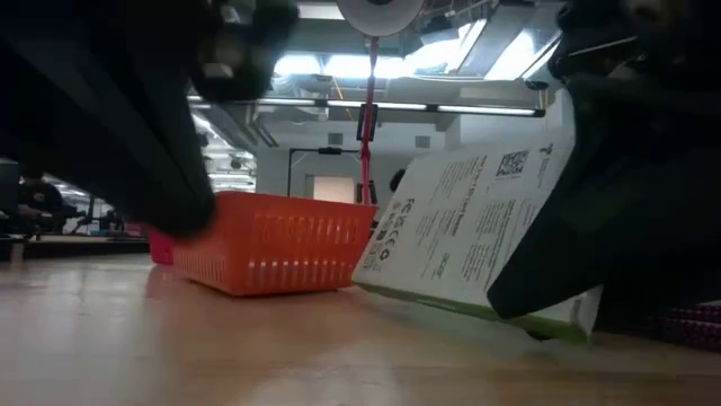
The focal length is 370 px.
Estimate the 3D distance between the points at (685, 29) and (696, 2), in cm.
0.6
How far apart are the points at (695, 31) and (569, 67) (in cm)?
7.8
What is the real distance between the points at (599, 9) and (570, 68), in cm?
2.8
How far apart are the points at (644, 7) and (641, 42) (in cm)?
1.3
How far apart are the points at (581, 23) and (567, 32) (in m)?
0.013
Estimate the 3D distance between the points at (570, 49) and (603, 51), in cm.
1.2
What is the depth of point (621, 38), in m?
0.133
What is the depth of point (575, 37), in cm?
15.3
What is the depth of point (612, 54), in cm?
14.3
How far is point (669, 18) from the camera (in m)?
0.086
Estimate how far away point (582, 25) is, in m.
0.148
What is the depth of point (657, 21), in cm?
8.7
